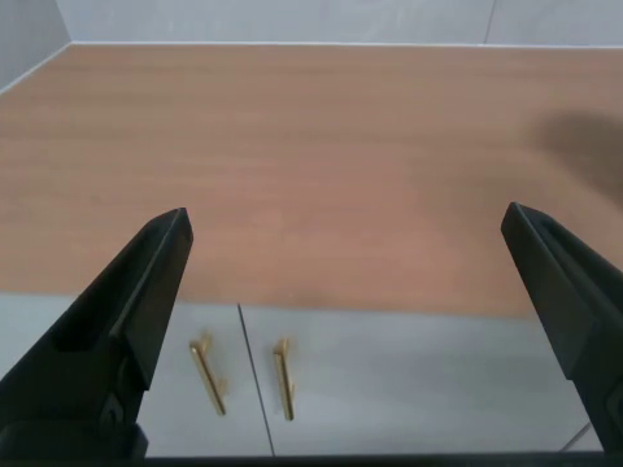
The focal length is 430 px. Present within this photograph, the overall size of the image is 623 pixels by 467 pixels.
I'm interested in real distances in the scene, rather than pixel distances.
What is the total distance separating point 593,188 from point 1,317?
2.136 feet

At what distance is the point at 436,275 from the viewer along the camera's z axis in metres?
0.380

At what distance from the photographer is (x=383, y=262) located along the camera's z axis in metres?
0.393

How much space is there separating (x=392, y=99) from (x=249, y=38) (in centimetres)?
33.2

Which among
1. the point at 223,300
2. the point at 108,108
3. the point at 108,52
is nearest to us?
the point at 223,300

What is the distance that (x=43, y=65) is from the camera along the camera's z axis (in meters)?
0.742

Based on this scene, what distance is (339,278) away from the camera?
1.244ft

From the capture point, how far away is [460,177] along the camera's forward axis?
0.492 metres

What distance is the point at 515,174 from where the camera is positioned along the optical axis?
49.7 cm

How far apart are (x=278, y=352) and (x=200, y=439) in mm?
373

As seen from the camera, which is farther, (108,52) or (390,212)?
(108,52)

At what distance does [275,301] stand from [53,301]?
0.203 meters

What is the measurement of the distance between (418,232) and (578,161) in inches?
10.29

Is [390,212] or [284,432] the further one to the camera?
[284,432]

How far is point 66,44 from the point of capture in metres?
0.812

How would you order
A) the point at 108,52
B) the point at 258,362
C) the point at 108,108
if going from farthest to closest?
the point at 108,52 → the point at 108,108 → the point at 258,362

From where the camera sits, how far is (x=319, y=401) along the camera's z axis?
1.775 ft

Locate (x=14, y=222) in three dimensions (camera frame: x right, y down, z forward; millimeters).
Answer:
(-309, -11, 441)

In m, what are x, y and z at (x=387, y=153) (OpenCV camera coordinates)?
(0.095, -0.100, 0.529)

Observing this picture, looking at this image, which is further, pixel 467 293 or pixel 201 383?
pixel 201 383

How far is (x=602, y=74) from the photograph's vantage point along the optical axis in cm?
71.3

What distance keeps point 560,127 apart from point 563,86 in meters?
0.153

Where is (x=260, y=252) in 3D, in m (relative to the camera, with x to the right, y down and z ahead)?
(-0.049, 0.018, 0.404)
